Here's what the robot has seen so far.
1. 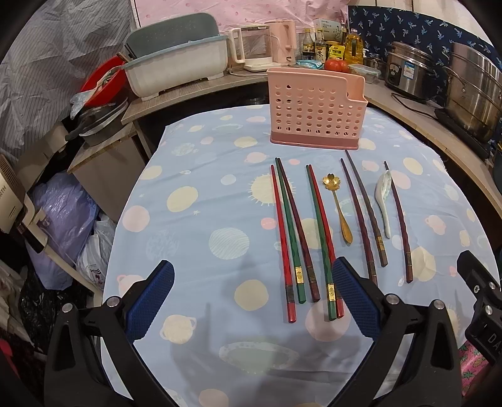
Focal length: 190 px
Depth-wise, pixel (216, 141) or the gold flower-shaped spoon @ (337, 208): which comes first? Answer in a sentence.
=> Between pixel (216, 141) and the gold flower-shaped spoon @ (337, 208), the one more in the foreground is the gold flower-shaped spoon @ (337, 208).
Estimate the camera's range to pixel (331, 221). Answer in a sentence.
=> The distance from the camera to pixel (331, 221) is 23.6 cm.
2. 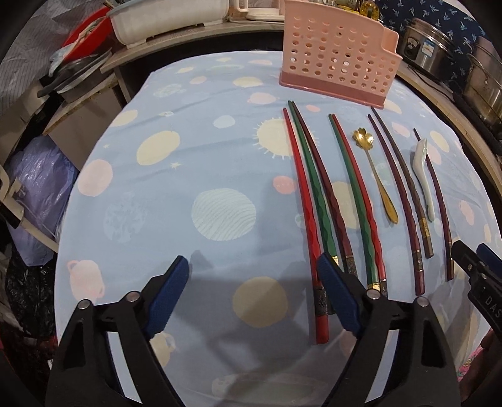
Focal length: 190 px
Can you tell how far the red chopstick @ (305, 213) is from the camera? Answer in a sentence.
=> In camera coordinates, the red chopstick @ (305, 213) has a depth of 14.4 cm.
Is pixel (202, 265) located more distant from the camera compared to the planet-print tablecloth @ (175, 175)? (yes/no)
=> no
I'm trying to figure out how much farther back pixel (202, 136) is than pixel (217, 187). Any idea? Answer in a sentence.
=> Subtracting the depth of pixel (217, 187) from that of pixel (202, 136) gives 3.4 cm.
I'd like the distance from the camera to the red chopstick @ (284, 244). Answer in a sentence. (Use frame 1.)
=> The depth at the red chopstick @ (284, 244) is 21.9 cm.
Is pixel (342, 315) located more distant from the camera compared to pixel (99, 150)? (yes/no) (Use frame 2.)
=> no
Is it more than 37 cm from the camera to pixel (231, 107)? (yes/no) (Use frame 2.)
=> no
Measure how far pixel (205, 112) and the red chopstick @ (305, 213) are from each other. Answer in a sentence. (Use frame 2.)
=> distance from pixel (205, 112) to the red chopstick @ (305, 213) is roughly 17.2 cm
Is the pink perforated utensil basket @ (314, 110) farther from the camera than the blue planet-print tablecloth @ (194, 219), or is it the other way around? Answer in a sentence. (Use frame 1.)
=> Looking at the pink perforated utensil basket @ (314, 110) and the blue planet-print tablecloth @ (194, 219), the one further back is the pink perforated utensil basket.
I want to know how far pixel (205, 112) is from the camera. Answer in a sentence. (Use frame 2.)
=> Measured from the camera, pixel (205, 112) is 21.7 cm away.
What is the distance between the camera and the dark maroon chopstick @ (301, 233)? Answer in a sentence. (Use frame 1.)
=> The dark maroon chopstick @ (301, 233) appears at a camera distance of 22.4 cm.
